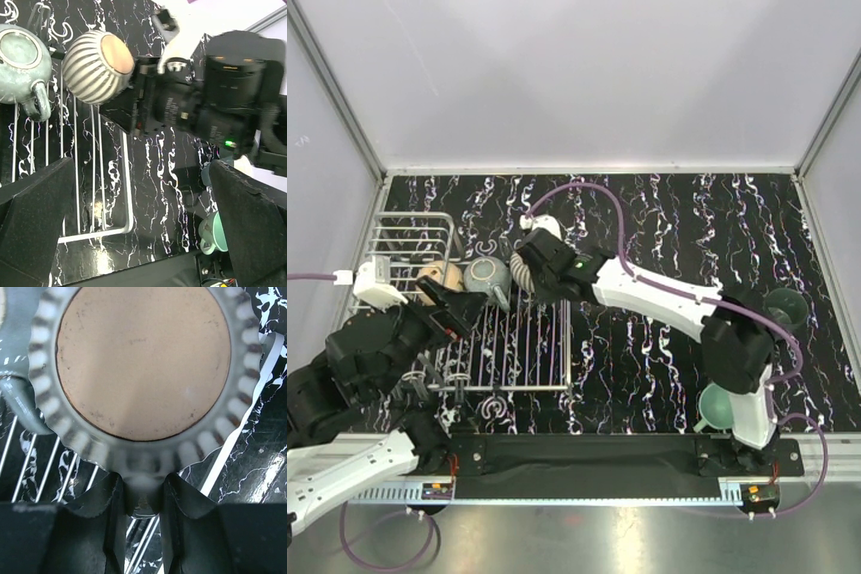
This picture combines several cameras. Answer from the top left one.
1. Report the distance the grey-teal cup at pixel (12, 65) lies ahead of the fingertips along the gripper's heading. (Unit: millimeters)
177 mm.
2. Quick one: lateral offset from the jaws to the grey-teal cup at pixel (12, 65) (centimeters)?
16.0 cm left, roughly.
